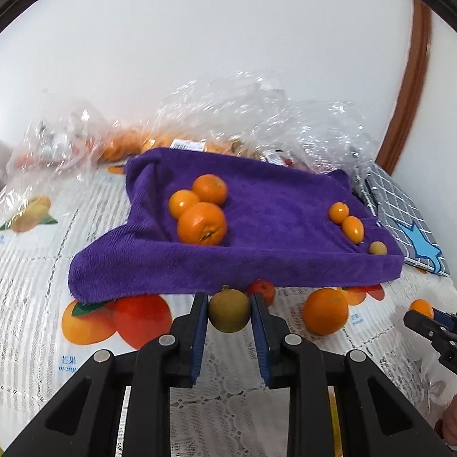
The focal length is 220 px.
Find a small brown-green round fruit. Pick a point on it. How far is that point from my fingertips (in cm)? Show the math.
Where the fingertips would meet: at (228, 300), depth ≈ 13.1 cm
Small brown-green round fruit: at (229, 307), depth ≈ 10.7 cm
Forward = object depth - fingertip depth = 10.7 - 13.1 = -2.4 cm
Right of the fingertips ≈ 0.0 cm
Down from the fingertips ≈ -0.3 cm
Straight-line distance = sqrt(forward^2 + right^2 + down^2) = sqrt((-2.4)^2 + 0.0^2 + (-0.3)^2) = 2.4 cm
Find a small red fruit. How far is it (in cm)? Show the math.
Position in the image: (260, 286)
Opposite edges: (250, 284), (274, 297)
Size in pixels = sqrt((274 - 250)^2 + (297 - 284)^2) = 27 px
Real size ≈ 2.1 cm
Distance = focal length * real size / size in pixels = 220 * 2.1 / 27 = 17.1 cm
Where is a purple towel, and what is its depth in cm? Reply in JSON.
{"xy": [281, 238], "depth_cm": 23.9}
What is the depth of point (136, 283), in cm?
14.4
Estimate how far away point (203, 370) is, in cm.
12.0
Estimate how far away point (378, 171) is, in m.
0.430
